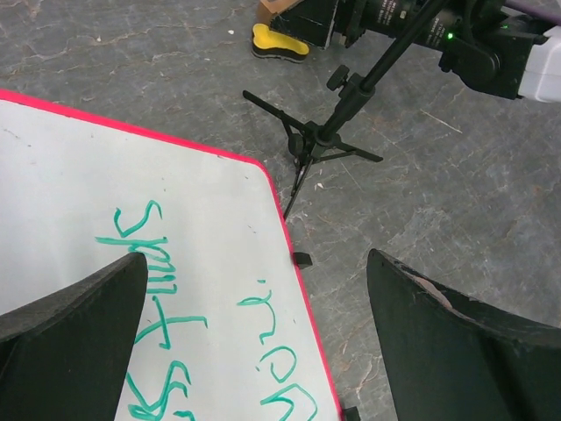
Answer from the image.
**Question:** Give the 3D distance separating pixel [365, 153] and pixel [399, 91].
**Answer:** About 14.1 centimetres.

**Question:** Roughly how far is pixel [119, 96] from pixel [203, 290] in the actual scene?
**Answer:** About 26.2 centimetres.

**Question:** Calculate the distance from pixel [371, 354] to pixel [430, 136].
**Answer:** About 29.8 centimetres.

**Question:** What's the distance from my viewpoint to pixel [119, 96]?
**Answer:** About 40.3 centimetres.

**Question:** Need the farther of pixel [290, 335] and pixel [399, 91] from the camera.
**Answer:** Pixel [399, 91].

